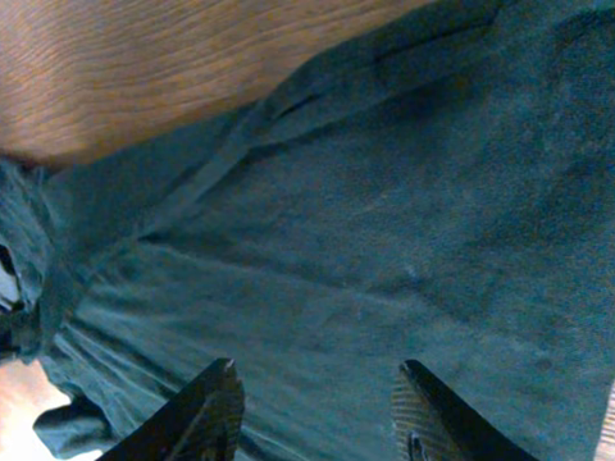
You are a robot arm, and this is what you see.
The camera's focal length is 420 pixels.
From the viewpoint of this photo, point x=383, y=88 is 15 cm away.
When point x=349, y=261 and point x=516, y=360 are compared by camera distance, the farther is point x=349, y=261.
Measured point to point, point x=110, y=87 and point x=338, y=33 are 16 cm apart.
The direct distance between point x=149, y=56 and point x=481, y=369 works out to 21 cm.
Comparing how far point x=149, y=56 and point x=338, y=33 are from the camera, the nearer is point x=338, y=33.
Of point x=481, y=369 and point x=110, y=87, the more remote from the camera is point x=110, y=87.
